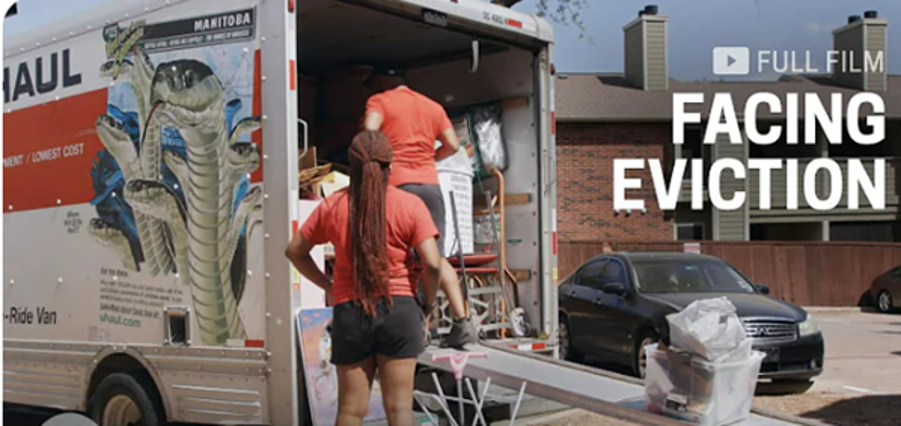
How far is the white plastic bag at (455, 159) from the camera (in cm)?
731.4
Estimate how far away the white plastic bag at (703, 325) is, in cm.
451.2
